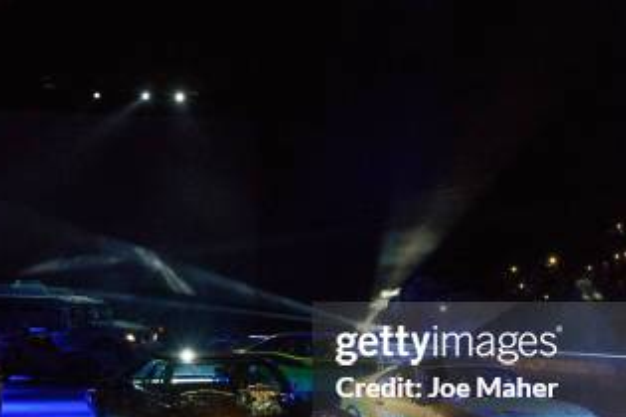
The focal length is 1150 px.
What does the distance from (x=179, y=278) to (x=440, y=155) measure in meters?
9.43

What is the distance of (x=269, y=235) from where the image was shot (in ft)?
113

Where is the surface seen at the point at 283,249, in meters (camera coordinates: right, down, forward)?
(-0.90, 1.22, 34.40)

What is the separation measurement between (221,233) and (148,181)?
9.30 feet

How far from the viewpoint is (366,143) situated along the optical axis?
99.6ft

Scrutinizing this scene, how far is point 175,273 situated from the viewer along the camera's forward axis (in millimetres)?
34207

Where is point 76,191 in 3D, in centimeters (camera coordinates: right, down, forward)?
(-682, -49, 3269)

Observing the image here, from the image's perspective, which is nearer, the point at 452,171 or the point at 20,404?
the point at 20,404

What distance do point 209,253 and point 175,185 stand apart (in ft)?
7.86

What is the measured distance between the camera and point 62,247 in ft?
107

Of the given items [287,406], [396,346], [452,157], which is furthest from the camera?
[452,157]

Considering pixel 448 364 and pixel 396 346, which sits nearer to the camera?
pixel 448 364

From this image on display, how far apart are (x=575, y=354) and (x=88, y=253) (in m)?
13.8

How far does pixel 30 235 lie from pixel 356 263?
9.37 m

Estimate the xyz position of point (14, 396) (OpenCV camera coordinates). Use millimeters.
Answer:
(-6376, 4030, 24083)

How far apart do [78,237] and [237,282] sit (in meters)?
5.11

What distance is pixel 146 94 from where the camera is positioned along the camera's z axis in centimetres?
3105

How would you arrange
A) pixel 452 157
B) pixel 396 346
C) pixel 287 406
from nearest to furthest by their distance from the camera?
pixel 287 406 → pixel 396 346 → pixel 452 157

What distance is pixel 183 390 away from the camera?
477 inches

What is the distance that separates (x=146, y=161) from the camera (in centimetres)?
3333

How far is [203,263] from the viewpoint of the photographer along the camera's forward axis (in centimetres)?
3451

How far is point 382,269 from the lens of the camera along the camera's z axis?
107 feet

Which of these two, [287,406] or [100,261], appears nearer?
[287,406]
